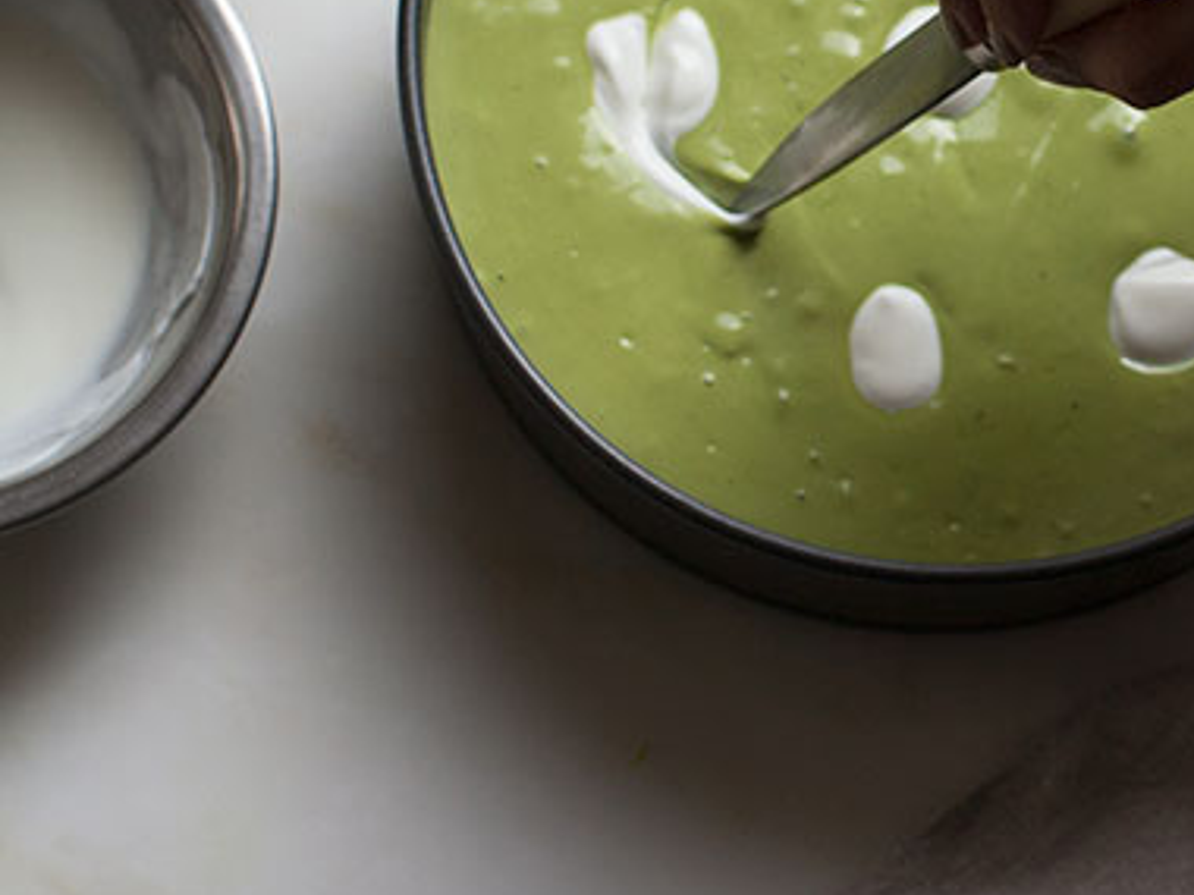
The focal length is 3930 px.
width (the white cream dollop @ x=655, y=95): 3 centimeters
